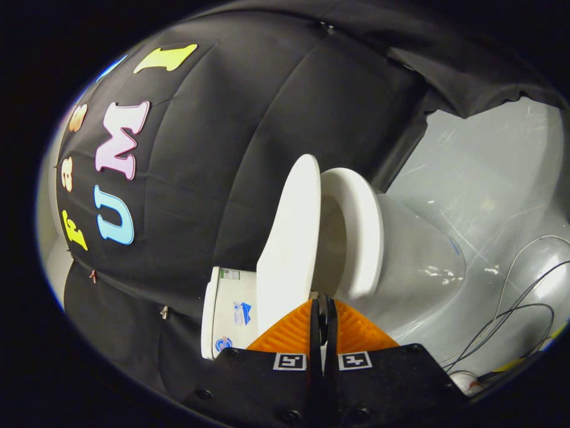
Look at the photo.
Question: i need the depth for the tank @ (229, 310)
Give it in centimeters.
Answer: 40.3

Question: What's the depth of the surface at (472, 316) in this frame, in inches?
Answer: 9.3

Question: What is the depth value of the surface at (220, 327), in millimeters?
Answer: 367

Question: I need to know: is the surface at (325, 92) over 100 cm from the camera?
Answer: No.

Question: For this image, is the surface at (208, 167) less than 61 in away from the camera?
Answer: Yes.

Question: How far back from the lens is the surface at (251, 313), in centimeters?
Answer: 40.7

